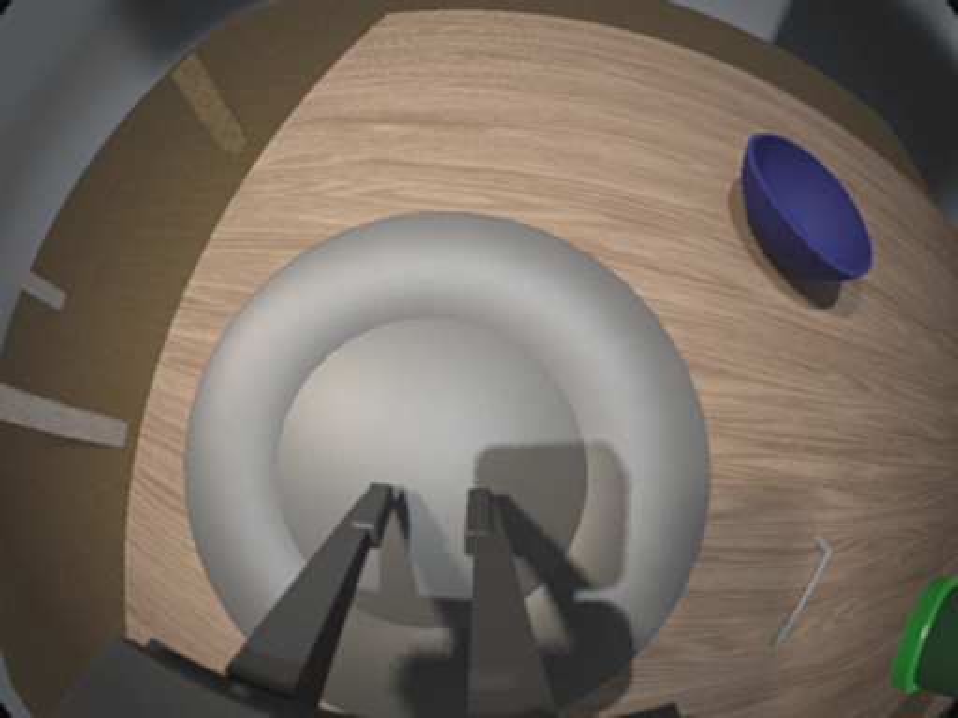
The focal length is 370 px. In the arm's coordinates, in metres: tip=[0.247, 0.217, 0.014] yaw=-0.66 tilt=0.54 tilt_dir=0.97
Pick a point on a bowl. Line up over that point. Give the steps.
Bowl: pixel (805, 208)
Going straight down, the gripper lands at: (434, 495)
Gap right in the picture ≈ 0.205 m
Gap up in the picture ≈ 0.141 m
Picture right, in the arm's axes = (cos(yaw), sin(yaw)) = (cos(-0.66), sin(-0.66)) = (0.790, -0.613)
Picture up, in the arm's axes = (-sin(yaw), cos(yaw)) = (0.613, 0.790)
Move = gap right · picture right + gap up · picture up = 0.205 · (0.790, -0.613) + 0.141 · (0.613, 0.790) = (0.248, -0.014) m
New position = tip + move = (0.247, 0.217) + (0.248, -0.014) = (0.495, 0.203) m
Length of the move = √(0.248² + (-0.014)²) = 0.248 m
Lined up before moving (within 0.02 m)? 0.248 ≥ 0.02, so no
